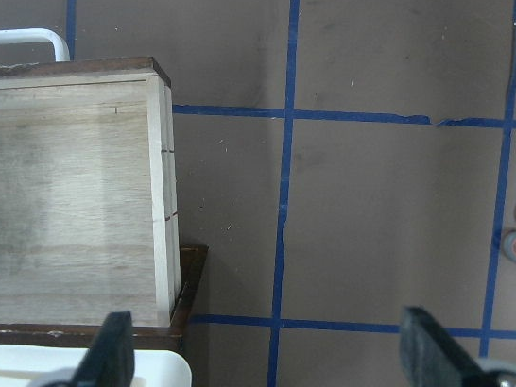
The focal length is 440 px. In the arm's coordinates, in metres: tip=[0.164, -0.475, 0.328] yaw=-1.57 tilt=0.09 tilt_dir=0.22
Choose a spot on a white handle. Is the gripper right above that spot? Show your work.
White handle: at (25, 35)
Where the gripper would land: (250, 208)
Offset right in the image: about -0.173 m
Offset up in the image: about 0.157 m
Image right, in the arm's axes = (cos(yaw), sin(yaw)) = (cos(-1.57), sin(-1.57)) = (0.001, -1.000)
Image up, in the arm's axes = (-sin(yaw), cos(yaw)) = (1.000, 0.001)
Move = offset right * image right + offset up * image up = -0.173 * (0.001, -1.000) + 0.157 * (1.000, 0.001) = (0.157, 0.173) m
New position = tip + move = (0.164, -0.475) + (0.157, 0.173) = (0.321, -0.302) m
Length of the move = sqrt(0.157^2 + 0.173^2) = 0.234 m
Lined up (within 0.02 m)? 0.234 >= 0.02, so no
